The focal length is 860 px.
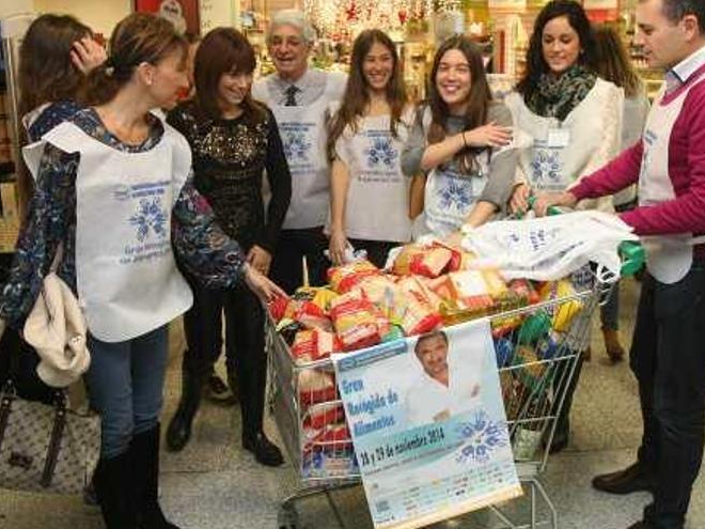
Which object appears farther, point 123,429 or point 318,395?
point 123,429

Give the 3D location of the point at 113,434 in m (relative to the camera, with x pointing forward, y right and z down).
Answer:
(2.34, -0.64, 0.46)

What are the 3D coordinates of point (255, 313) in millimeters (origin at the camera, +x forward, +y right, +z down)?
(3092, -346, 176)

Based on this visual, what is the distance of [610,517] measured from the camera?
2728 mm

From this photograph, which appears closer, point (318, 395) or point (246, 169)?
point (318, 395)

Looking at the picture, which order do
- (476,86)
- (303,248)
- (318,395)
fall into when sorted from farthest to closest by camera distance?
(303,248)
(476,86)
(318,395)

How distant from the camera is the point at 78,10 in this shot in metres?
6.90

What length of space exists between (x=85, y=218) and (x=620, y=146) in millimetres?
2031

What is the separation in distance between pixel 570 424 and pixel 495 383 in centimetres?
150

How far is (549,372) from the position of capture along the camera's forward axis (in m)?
2.13

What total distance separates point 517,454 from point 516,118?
4.50 feet

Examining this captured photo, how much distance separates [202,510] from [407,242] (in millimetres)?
1178

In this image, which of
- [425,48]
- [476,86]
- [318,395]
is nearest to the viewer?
[318,395]

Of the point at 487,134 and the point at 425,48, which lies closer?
the point at 487,134

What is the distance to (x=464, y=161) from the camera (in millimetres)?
2771

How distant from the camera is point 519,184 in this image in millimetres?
2749

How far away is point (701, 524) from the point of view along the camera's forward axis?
105 inches

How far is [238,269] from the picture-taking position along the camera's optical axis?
244 centimetres

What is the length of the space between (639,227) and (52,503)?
2.08 meters

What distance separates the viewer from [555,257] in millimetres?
2107

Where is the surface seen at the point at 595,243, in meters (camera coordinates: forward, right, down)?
(2.09, 0.60, -0.05)

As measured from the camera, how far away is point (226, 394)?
3.74 meters

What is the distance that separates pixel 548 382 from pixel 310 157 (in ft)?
4.78
